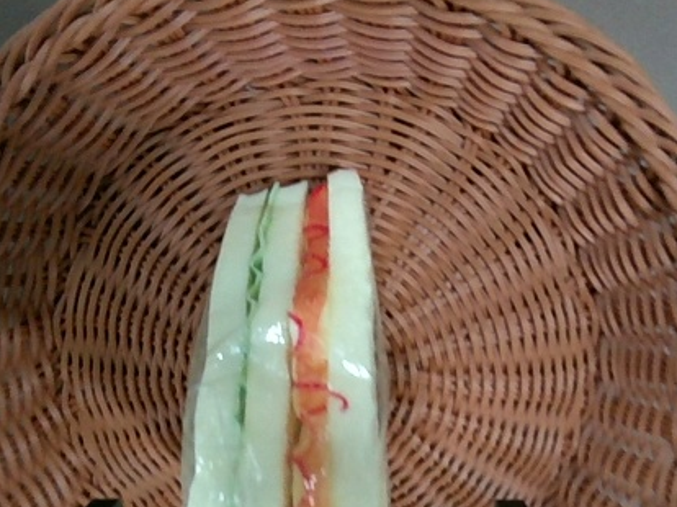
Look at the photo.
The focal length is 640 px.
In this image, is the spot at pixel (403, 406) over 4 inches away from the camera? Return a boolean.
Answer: True
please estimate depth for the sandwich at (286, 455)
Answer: 6.6 inches
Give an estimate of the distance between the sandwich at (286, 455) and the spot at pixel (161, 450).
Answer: 4.4 inches
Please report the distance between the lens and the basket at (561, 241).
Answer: 9.3 inches
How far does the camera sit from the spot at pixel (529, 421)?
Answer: 9.8 inches
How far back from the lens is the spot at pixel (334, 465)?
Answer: 6.5 inches
